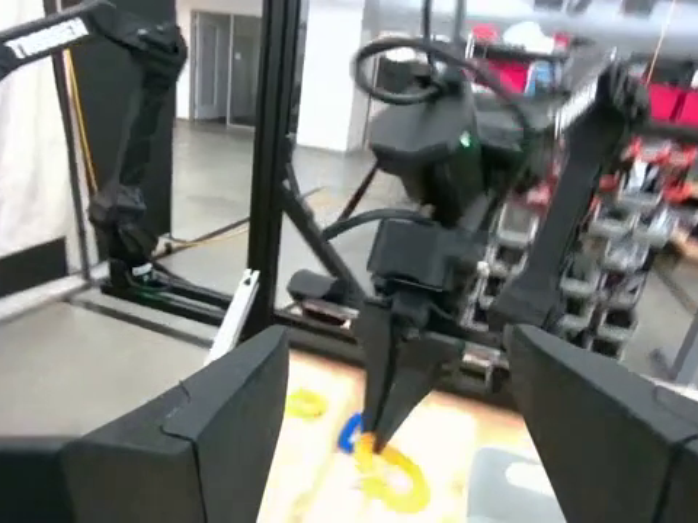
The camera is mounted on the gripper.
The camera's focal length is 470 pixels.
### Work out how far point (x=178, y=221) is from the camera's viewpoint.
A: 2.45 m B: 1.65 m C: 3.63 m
C

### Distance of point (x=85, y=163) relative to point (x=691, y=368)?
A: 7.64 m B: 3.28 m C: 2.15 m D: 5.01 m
B

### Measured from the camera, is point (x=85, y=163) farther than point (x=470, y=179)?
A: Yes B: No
A

